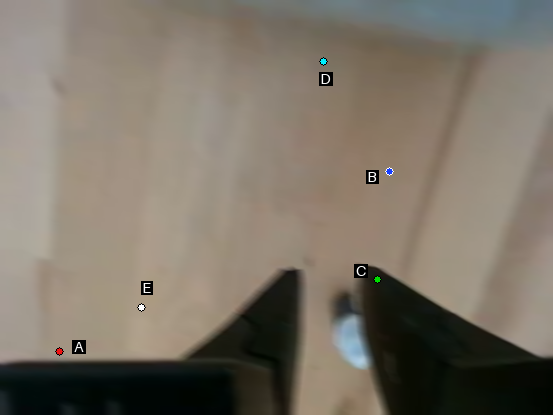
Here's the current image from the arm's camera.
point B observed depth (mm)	183
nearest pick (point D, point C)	point C
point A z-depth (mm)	219
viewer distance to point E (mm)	209
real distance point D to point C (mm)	118
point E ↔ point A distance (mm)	59
